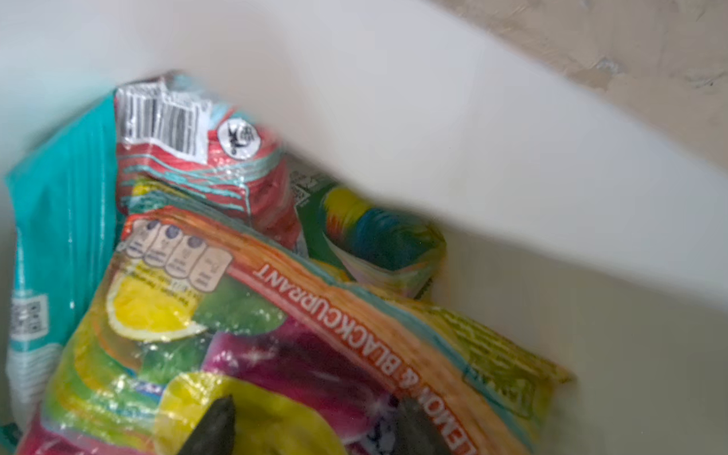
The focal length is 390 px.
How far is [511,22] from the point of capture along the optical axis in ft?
0.971

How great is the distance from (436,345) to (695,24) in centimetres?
35.0

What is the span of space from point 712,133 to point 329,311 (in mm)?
349

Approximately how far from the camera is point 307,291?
0.343 ft

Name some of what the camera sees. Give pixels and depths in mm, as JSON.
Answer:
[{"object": "lemon-and-blackcurrant packet", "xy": [246, 342], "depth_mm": 97}]

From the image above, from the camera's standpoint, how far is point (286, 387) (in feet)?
0.315

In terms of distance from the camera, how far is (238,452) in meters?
0.091

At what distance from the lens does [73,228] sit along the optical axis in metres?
0.107

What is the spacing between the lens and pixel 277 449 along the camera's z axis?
0.303ft

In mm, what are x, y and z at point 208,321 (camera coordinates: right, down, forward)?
(-41, 23, 98)

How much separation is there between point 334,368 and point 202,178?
0.066 m

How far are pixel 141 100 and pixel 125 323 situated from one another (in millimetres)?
61

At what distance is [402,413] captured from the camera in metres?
0.094

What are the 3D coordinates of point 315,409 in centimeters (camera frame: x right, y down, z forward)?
(-1.2, 4.1, 9.6)

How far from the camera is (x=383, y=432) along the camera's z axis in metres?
0.098

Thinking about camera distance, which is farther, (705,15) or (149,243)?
(705,15)

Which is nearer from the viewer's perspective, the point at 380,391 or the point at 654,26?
the point at 380,391
